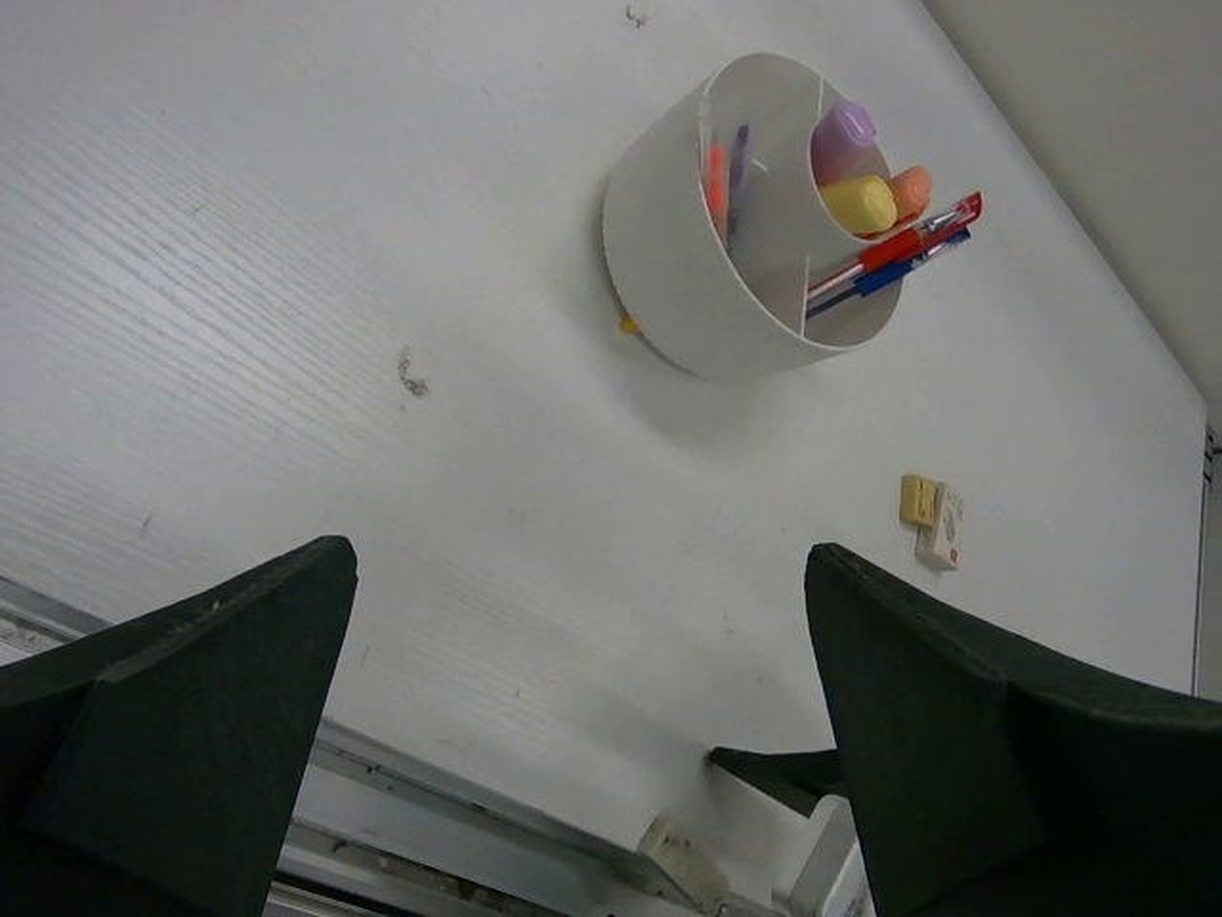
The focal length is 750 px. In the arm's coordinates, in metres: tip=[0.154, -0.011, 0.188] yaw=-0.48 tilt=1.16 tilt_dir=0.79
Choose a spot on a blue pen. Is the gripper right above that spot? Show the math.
Blue pen: pixel (881, 277)
Spot straight below the gripper: (333, 582)
Error right in the picture: about 0.237 m
Error up in the picture: about 0.157 m
Picture right, in the arm's axes = (cos(yaw), sin(yaw)) = (cos(-0.48), sin(-0.48)) = (0.887, -0.462)
Picture up, in the arm's axes = (-sin(yaw), cos(yaw)) = (0.462, 0.887)
Move = error right * picture right + error up * picture up = 0.237 * (0.887, -0.462) + 0.157 * (0.462, 0.887) = (0.283, 0.030) m
Goal = tip + move = (0.154, -0.011) + (0.283, 0.030) = (0.437, 0.019) m
Length of the move = sqrt(0.283^2 + 0.030^2) = 0.285 m
Lined up (within 0.02 m)? 0.285 >= 0.02, so no
